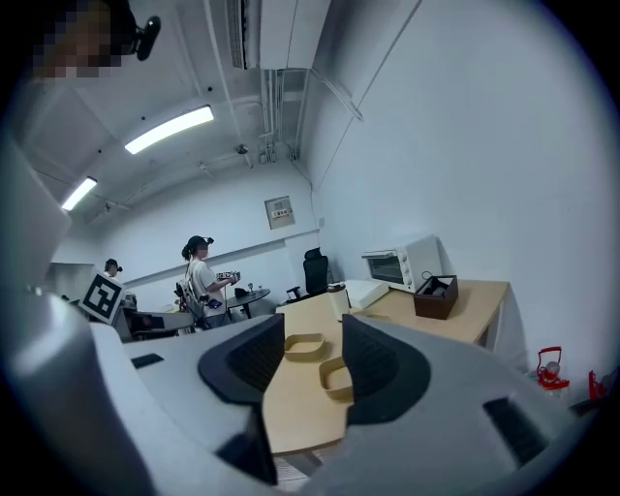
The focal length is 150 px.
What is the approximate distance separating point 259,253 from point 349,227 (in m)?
1.657

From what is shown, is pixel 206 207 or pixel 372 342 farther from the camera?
pixel 206 207

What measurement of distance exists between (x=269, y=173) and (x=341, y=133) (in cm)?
182.7

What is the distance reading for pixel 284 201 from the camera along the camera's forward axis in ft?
8.808

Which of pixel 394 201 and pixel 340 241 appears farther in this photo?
pixel 340 241

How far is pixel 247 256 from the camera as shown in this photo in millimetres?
2497

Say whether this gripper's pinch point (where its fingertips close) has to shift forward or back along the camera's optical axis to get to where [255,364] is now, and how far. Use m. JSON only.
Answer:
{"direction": "back", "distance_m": 0.039}

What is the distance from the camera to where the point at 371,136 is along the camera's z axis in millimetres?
925

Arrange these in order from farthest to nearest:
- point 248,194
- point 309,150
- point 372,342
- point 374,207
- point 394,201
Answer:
point 248,194 > point 309,150 > point 374,207 > point 394,201 > point 372,342

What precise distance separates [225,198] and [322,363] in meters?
2.967

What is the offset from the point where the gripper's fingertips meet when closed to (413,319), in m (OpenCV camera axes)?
(0.407, 0.246, 0.356)

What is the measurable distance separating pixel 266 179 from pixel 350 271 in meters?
2.279

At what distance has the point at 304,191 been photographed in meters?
2.754

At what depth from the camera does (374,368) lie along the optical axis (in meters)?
0.066

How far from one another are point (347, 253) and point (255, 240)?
5.239ft

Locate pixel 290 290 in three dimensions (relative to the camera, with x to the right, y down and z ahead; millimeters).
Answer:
(-324, 748, 2222)

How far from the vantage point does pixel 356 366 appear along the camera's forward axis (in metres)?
0.084

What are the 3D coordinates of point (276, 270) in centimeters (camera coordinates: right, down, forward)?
(-61.2, 50.3, 254.8)

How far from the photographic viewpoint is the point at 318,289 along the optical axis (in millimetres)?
1980

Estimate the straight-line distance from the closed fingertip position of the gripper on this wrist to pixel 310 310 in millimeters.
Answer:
881

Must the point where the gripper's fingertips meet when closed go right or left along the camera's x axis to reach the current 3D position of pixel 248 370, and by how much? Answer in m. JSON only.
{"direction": "left", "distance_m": 0.027}

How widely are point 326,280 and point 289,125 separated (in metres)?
2.598

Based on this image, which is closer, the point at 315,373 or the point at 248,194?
the point at 315,373

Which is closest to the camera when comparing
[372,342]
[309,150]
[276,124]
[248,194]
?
[372,342]

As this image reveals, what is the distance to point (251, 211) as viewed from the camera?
255.6cm

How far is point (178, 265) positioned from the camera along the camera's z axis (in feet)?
7.120

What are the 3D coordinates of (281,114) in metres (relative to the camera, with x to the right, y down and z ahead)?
(-0.432, -1.892, 1.722)
